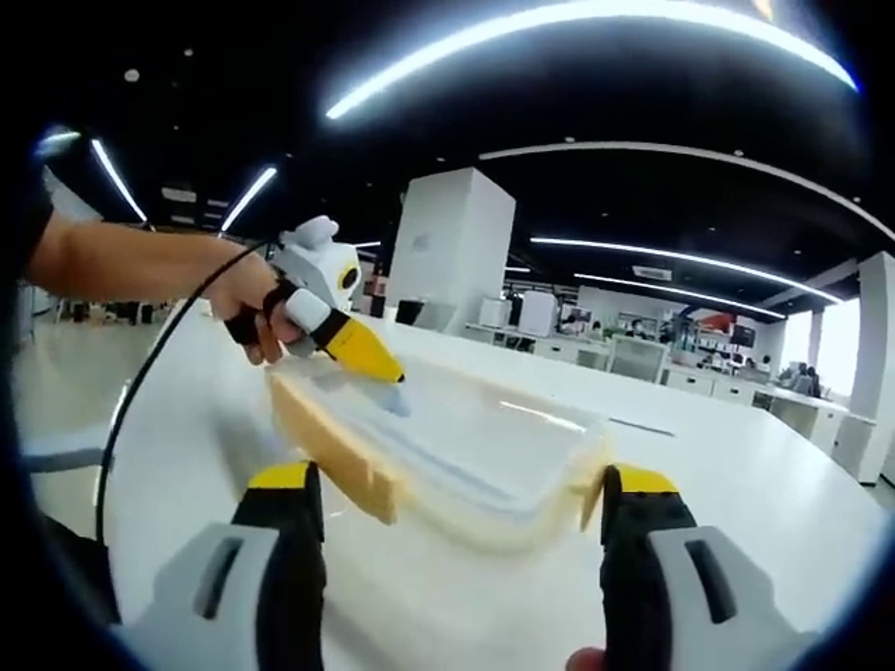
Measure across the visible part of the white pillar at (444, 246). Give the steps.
Real span: about 139.2 cm
Endpoints: (398, 237), (505, 259)
Span in the image = sqrt((505 - 398)^2 + (259 - 237)^2) = 109 px
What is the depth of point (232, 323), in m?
0.189
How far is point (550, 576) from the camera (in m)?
0.117
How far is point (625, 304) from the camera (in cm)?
518.6
